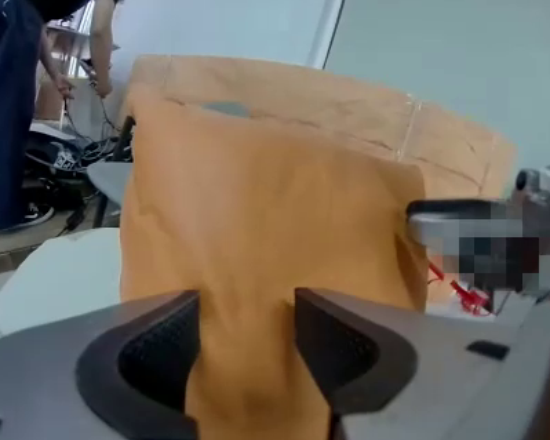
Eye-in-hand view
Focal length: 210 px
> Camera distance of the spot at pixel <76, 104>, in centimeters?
112.8cm
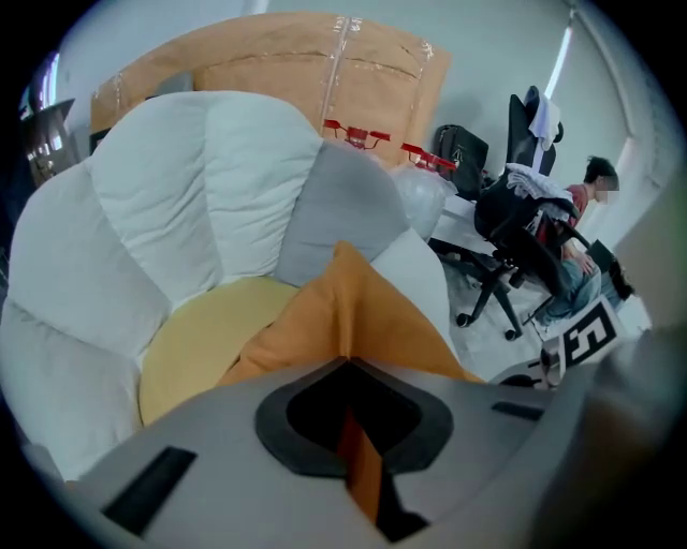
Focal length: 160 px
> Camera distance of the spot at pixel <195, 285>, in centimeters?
24.7cm
